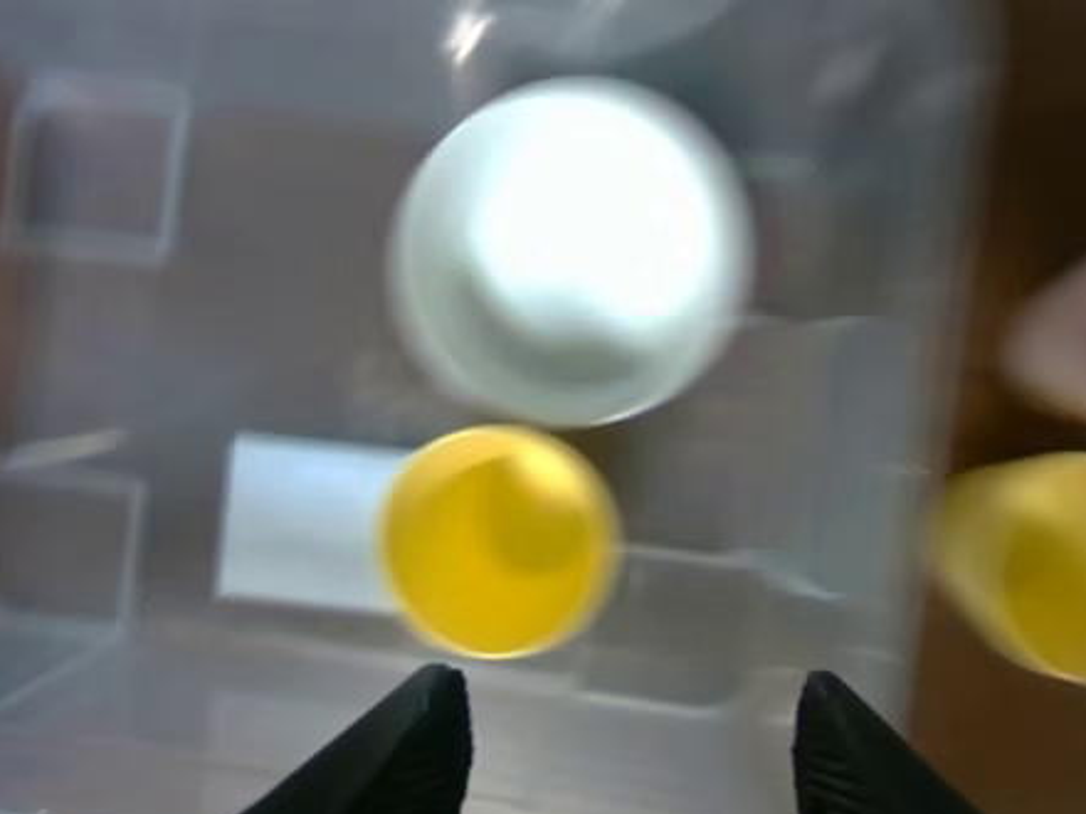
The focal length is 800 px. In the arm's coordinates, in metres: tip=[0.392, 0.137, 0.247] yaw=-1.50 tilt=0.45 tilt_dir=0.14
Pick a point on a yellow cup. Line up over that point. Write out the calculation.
Yellow cup: pixel (1082, 551)
Spot straight below the gripper: (643, 530)
Offset right in the picture ≈ 0.165 m
Offset up in the picture ≈ -0.002 m
Picture right, in the arm's axes = (cos(yaw), sin(yaw)) = (cos(-1.50), sin(-1.50)) = (0.071, -0.997)
Picture up, in the arm's axes = (-sin(yaw), cos(yaw)) = (0.997, 0.071)
Move = offset right * picture right + offset up * picture up = 0.165 * (0.071, -0.997) + (-0.002) * (0.997, 0.071) = (0.010, -0.165) m
New position = tip + move = (0.392, 0.137) + (0.010, -0.165) = (0.402, -0.028) m
Distance to move = sqrt(0.010^2 + (-0.165)^2) = 0.165 m
Lined up to begin with (within 0.02 m)? 0.165 >= 0.02, so no
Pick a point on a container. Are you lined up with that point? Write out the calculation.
Container: pixel (117, 284)
Spot straight below the gripper: (643, 530)
Offset right in the picture ≈ -0.238 m
Offset up in the picture ≈ 0.107 m
Picture right, in the arm's axes = (cos(yaw), sin(yaw)) = (cos(-1.50), sin(-1.50)) = (0.071, -0.997)
Picture up, in the arm's axes = (-sin(yaw), cos(yaw)) = (0.997, 0.071)
Move = offset right * picture right + offset up * picture up = -0.238 * (0.071, -0.997) + 0.107 * (0.997, 0.071) = (0.090, 0.245) m
New position = tip + move = (0.392, 0.137) + (0.090, 0.245) = (0.482, 0.382) m
Distance to move = sqrt(0.090^2 + 0.245^2) = 0.261 m
Lined up (within 0.02 m)? 0.261 >= 0.02, so no
